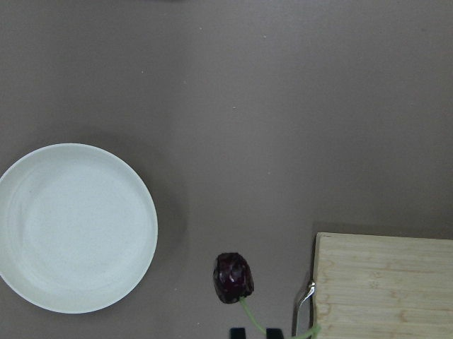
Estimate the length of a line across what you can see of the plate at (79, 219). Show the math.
Actual size: about 20.1 cm
Edge pixels: (78, 144), (78, 312)
Size in pixels = 312 - 144 = 168 px
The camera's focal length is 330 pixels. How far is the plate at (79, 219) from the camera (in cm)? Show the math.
Depth = focal length * actual size / size in pixels = 330 * 20.1 / 168 = 39.5 cm
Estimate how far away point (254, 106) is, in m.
0.41
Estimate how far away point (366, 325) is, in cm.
40.5
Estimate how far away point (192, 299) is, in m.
0.41
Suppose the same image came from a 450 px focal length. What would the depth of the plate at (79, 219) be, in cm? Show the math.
Depth = focal length * actual size / size in pixels = 450 * 20.1 / 168 = 53.8 cm
